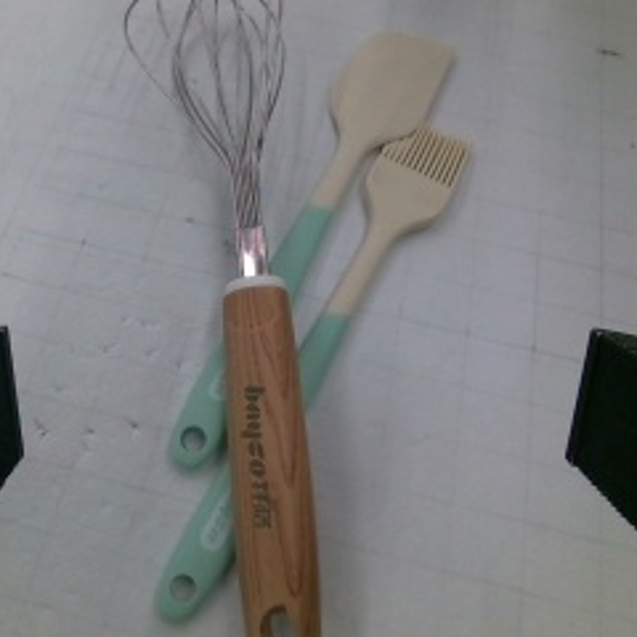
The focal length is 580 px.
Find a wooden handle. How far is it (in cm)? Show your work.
Position in the image: (272, 497)
Edge pixels: (232, 460), (306, 455)
Apparent size = sqrt((306 - 232)**2 + (460 - 455)**2) = 74 px
Physical size ~ 2.1 cm
Depth = focal length * physical size / apparent size = 580 * 2.1 / 74 = 16.5 cm
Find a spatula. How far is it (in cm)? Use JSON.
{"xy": [391, 78], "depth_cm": 24.6}
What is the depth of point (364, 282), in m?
0.206
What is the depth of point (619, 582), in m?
0.173
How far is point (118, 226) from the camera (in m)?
0.218
